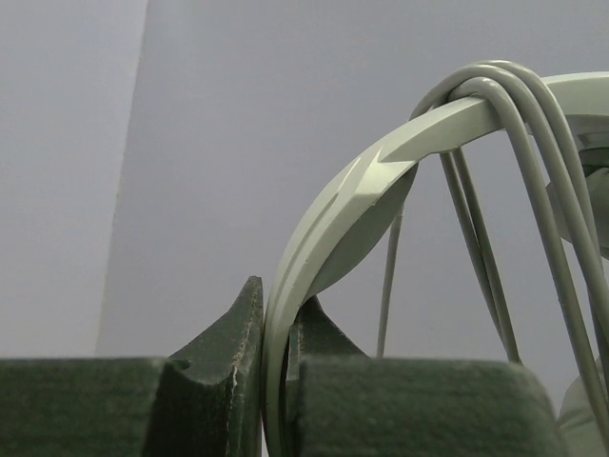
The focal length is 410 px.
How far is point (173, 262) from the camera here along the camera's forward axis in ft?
2.35

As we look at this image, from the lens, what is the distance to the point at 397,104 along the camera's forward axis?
0.64 m

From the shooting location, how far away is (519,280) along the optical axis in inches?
26.37

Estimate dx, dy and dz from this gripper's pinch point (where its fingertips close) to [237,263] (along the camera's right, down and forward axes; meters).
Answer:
(-0.108, 0.040, 0.563)

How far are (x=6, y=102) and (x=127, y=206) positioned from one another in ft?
0.94

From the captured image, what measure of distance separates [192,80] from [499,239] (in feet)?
1.79

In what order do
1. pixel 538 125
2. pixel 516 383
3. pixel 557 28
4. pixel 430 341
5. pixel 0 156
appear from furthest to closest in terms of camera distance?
pixel 430 341, pixel 557 28, pixel 0 156, pixel 538 125, pixel 516 383

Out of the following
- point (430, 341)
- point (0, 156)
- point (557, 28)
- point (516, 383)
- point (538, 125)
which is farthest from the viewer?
point (430, 341)

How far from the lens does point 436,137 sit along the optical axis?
103mm

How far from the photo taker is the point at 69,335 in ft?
2.14

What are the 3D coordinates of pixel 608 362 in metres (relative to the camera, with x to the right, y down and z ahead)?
(0.072, 0.032, 0.097)

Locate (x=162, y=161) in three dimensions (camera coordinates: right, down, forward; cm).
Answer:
(-23.3, -11.0, 67.4)

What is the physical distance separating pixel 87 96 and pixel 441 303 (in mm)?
631

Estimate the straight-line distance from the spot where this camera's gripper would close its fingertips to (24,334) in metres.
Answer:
0.53

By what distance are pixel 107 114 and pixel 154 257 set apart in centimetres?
24.6

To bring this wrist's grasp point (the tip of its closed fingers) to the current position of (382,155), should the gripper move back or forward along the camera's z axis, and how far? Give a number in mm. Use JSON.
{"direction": "back", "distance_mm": 47}

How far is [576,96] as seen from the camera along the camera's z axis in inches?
3.94

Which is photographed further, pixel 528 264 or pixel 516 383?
pixel 528 264

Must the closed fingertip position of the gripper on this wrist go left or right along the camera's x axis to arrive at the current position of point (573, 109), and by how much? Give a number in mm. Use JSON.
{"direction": "right", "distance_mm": 74}

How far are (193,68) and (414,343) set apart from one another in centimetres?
58.9

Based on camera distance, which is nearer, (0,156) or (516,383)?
(516,383)

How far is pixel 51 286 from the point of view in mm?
569

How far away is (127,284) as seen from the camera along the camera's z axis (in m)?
0.73

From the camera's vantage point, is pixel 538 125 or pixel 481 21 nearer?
pixel 538 125

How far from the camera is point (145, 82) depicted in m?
0.65

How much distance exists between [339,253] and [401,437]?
0.07 meters

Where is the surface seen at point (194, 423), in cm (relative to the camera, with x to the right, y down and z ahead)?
(-1.1, 2.0, 4.2)
